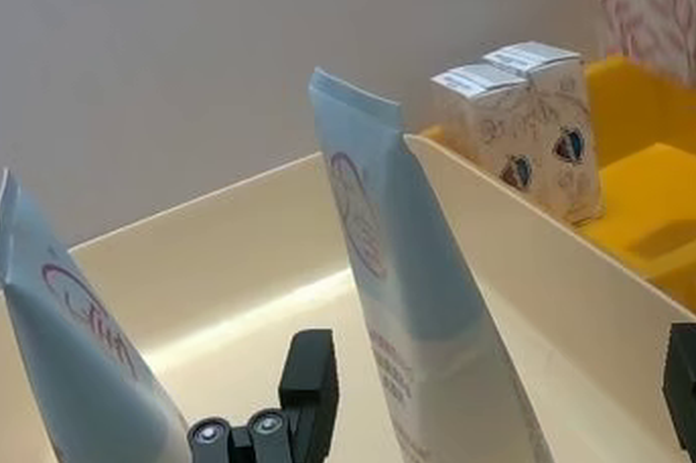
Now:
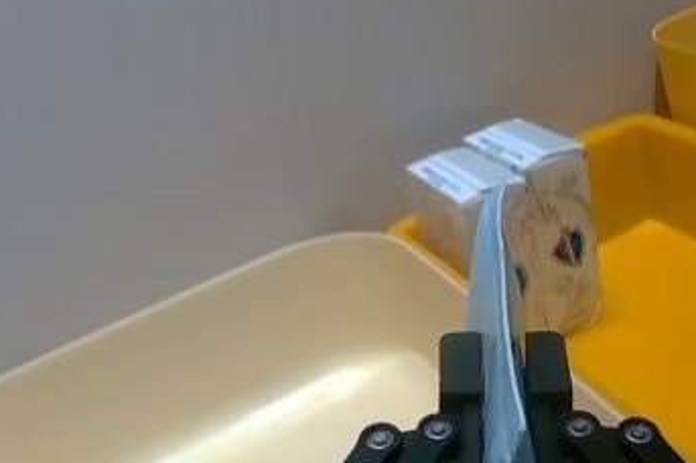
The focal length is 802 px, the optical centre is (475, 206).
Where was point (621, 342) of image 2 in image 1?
[617, 232]
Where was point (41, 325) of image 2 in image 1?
[129, 198]
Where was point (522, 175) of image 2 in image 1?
[524, 77]
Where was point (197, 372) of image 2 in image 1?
[254, 248]
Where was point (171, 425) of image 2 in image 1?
[231, 292]
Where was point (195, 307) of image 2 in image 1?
[253, 192]
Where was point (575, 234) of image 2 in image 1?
[574, 134]
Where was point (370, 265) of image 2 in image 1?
hidden
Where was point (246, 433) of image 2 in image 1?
[293, 303]
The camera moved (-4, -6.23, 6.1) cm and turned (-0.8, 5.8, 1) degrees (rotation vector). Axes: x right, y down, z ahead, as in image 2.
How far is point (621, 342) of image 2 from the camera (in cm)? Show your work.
Same point in image 1: (617, 232)
Lens distortion: small
With the camera's turn undone = (617, 232) rotated by (0.8, -5.8, -1) degrees = (535, 219)
Disparity in y = 219 - 342 = -123 px
Pixels from centre = 219 - 206 = 13 px
Depth = (focal length * move down - pixels from centre * move ahead) / disparity = (802 * (-6.23) - 13 * 6.1) / (-123) = (-4996.46 - 79.3) / (-123) = -5075.76 / (-123) = 41.3 cm
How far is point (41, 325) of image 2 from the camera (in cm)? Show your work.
Same point in image 1: (129, 198)
Lens distortion: small
With the camera's turn undone = (129, 198) rotated by (0.8, -5.8, -1) degrees = (28, 193)
Disparity in y = 193 - 325 = -132 px
Pixels from centre = 193 - 206 = -13 px
Depth = (focal length * move down - pixels from centre * move ahead) / disparity = (802 * (-6.23) - (-13) * 6.1) / (-132) = (-4996.46 - (-79.3)) / (-132) = -4917.16 / (-132) = 37.3 cm
